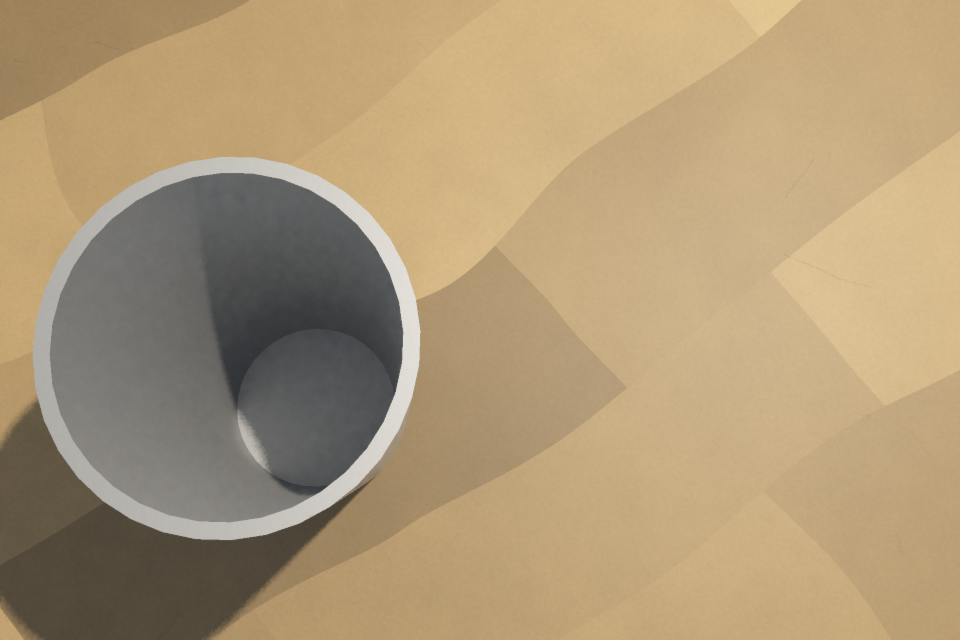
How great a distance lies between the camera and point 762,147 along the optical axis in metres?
0.330

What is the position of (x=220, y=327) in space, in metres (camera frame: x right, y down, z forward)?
(-0.062, 0.002, 0.284)

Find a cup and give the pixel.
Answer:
(227,349)

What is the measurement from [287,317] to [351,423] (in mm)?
33

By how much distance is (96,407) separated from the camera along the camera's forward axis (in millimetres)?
224

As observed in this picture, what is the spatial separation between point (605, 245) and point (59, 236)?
15.1 centimetres

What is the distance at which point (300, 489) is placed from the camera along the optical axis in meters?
0.296

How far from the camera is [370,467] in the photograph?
0.205m

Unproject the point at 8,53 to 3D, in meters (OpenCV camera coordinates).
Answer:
(-0.134, -0.076, 0.337)

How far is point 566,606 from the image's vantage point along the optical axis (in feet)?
1.012

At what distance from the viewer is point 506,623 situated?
0.308 meters

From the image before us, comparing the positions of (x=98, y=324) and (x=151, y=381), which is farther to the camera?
(x=151, y=381)

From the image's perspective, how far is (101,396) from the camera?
228mm

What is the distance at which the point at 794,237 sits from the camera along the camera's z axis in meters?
0.325

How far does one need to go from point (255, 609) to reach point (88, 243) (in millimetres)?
132

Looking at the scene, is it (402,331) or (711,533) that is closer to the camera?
(402,331)

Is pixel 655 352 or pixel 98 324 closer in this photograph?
pixel 98 324

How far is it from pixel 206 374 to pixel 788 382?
0.153 m
